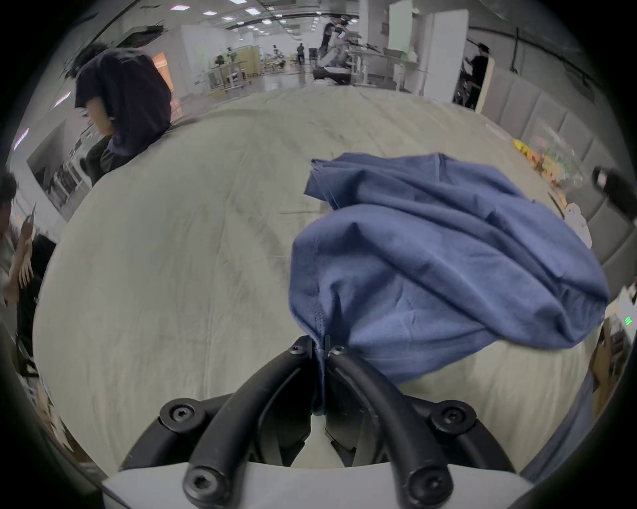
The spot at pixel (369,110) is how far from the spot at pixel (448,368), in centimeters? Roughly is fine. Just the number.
60
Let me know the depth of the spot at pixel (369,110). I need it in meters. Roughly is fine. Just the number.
0.43
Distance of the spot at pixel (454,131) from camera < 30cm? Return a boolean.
false
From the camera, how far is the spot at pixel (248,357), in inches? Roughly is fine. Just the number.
6
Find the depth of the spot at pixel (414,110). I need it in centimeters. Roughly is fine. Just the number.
47
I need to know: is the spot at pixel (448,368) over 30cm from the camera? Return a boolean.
false
